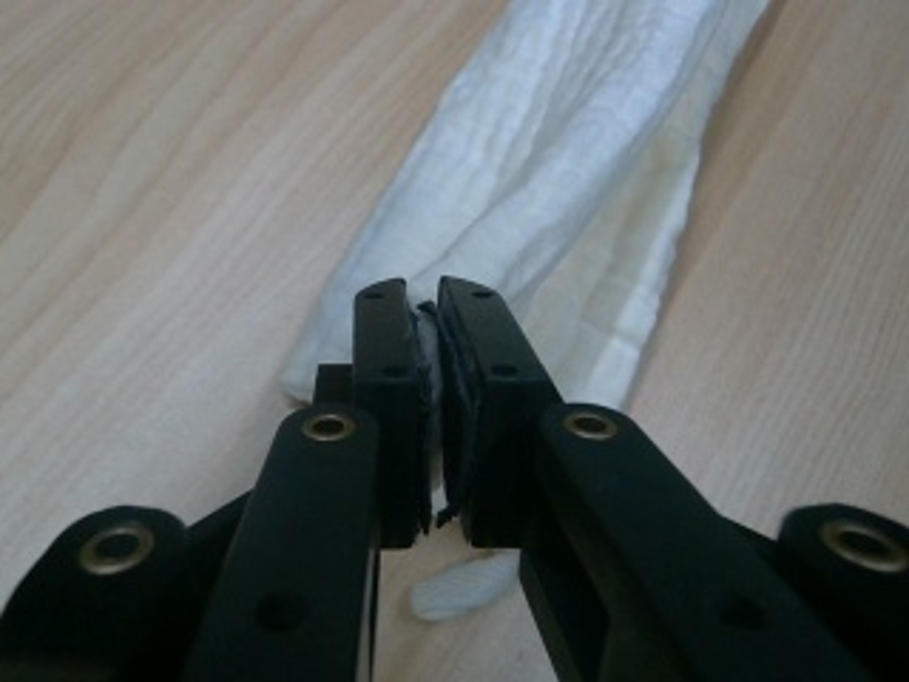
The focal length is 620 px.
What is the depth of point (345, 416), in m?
0.078
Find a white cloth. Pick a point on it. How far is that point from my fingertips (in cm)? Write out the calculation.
Where the fingertips would meet: at (432, 352), depth ~ 11.2 cm
White cloth: at (535, 206), depth ~ 16.2 cm
Forward = object depth - fingertip depth = 16.2 - 11.2 = 5.0 cm
Right of the fingertips ~ 3.2 cm
Down from the fingertips ~ -3.8 cm
Distance = sqrt(forward**2 + right**2 + down**2) = sqrt(5.0**2 + 3.2**2 + (-3.8)**2) = 7.0 cm
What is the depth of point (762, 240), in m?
0.177
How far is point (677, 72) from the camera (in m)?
0.184
